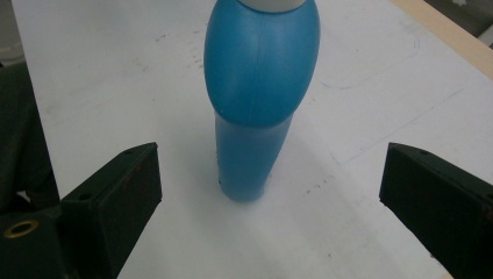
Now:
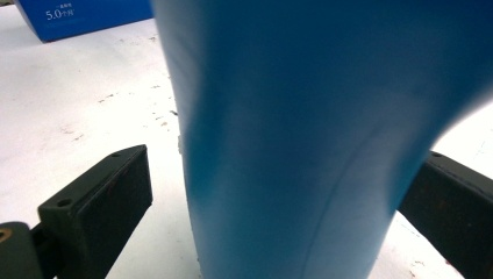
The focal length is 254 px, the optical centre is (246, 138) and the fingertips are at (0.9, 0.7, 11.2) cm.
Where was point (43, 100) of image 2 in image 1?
[117, 33]
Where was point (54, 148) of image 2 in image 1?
[130, 75]
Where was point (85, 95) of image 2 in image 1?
[145, 34]
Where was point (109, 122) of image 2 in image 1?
[164, 60]
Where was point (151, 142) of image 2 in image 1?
[190, 83]
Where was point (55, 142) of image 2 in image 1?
[129, 71]
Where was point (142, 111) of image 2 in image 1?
[186, 53]
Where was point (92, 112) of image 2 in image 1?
[152, 49]
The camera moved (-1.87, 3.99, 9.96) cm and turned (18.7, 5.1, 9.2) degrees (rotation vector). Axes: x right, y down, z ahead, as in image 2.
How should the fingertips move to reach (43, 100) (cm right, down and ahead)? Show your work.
Same point in image 1: (117, 33)
Lens distortion: small
With the camera's turn undone = (117, 33) rotated by (-18.7, -5.1, -9.2) degrees = (88, 141)
Shift in x = 88 - 43 = 45 px
Pixels from centre = 88 - 246 = -158 px
Depth = (focal length · move right - pixels from centre · move ahead) / shift = (254 · (-1.87) - (-158) · 9.96) / 45 = (-474.98 - (-1573.68)) / 45 = 1098.7 / 45 = 24.4 cm
Right of the camera ≈ -19.7 cm
Down from the camera ≈ -3.7 cm
Offset = (right, down, depth) - fingertips = (-19.7, -3.7, 24.4) - (0.9, 0.7, 11.2) = (-20.6, -4.4, 13.2) cm
Between the fingers? no
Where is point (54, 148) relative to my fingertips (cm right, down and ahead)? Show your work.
Same point in image 1: (130, 75)
Lens distortion: small
With the camera's turn undone = (130, 75) rotated by (-18.7, -5.1, -9.2) degrees = (101, 180)
Shift in x = 101 - 54 = 47 px
Pixels from centre = 101 - 246 = -145 px
Depth = (focal length · move right - pixels from centre · move ahead) / shift = (254 · (-1.87) - (-145) · 9.96) / 47 = (-474.98 - (-1444.2)) / 47 = 969.22 / 47 = 20.6 cm
Right of the camera ≈ -15.8 cm
Down from the camera ≈ 0.8 cm
Offset = (right, down, depth) - fingertips = (-15.8, 0.8, 20.6) - (0.9, 0.7, 11.2) = (-16.7, 0.1, 9.4) cm
Between the fingers? no
